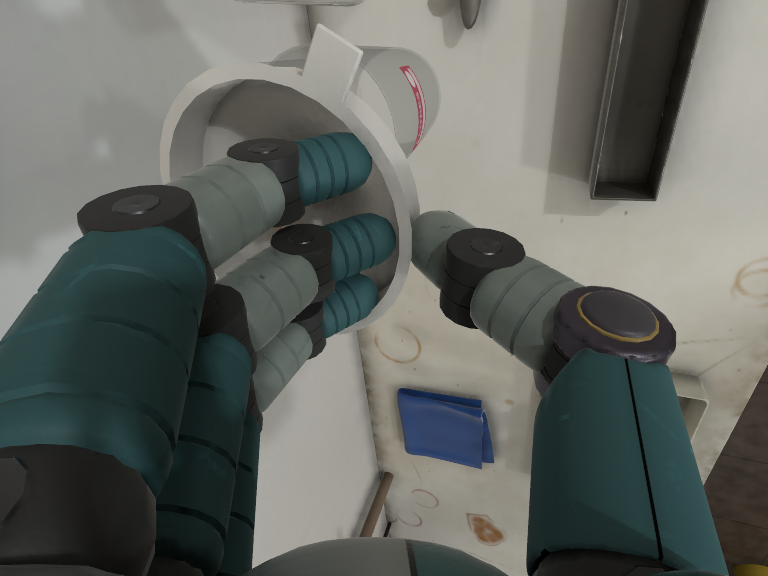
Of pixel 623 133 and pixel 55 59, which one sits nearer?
pixel 55 59

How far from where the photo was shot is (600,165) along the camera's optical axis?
0.455 meters

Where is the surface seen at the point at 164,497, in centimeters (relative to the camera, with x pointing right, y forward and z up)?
(-4.5, 8.5, -4.3)

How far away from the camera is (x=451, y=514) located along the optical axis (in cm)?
92.6

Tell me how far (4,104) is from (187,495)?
0.260 meters

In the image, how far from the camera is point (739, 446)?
1.606 m

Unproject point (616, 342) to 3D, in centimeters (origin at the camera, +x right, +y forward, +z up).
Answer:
(6.7, 11.9, -1.6)

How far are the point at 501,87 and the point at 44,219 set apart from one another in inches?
16.92

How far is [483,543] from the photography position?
37.13 inches

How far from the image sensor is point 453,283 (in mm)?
165

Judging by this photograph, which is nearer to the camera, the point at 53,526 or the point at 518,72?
the point at 53,526

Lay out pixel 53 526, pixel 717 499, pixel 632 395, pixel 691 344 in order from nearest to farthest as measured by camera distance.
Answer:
pixel 53 526 → pixel 632 395 → pixel 691 344 → pixel 717 499

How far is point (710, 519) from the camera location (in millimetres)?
85

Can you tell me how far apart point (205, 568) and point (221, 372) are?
0.153 feet

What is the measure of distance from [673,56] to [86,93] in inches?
19.20

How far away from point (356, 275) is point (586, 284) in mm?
423

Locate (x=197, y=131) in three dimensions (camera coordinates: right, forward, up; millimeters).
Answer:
(-99, 219, 83)

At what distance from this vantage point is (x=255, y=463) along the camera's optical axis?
0.142m

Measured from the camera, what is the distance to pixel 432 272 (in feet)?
0.583

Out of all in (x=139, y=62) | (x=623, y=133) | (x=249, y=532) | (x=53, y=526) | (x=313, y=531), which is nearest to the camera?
(x=53, y=526)

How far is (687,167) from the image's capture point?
1.413ft

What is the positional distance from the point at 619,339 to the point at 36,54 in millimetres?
329

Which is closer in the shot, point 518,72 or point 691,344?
point 518,72
